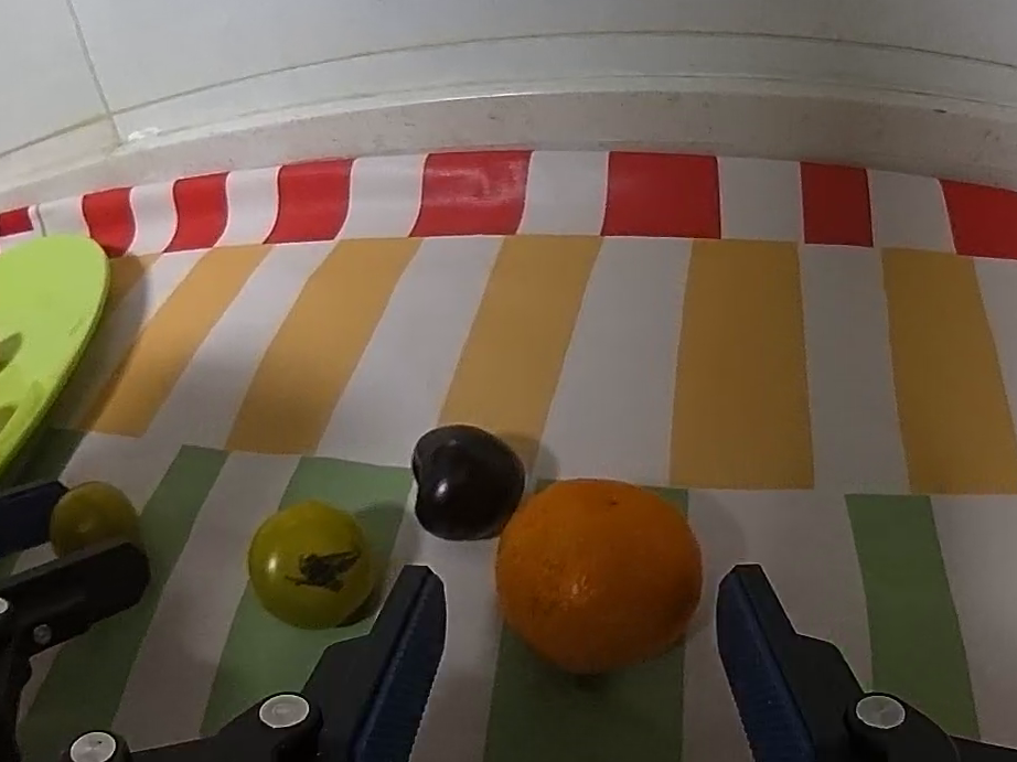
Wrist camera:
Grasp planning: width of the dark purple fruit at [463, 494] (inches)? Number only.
1.0

